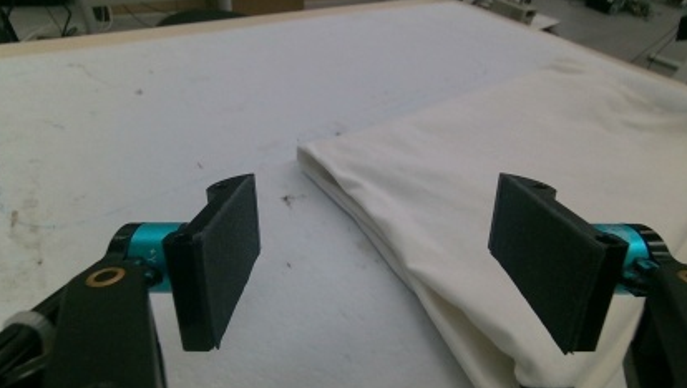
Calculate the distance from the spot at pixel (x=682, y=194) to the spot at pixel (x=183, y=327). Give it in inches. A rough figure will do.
13in
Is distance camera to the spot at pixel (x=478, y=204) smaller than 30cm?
Yes
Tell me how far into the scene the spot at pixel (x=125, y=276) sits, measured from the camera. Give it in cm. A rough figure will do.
7cm
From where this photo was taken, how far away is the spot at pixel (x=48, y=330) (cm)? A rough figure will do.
6cm
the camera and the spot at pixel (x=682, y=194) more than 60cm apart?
No
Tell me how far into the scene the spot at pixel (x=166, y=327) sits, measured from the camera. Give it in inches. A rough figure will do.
5in
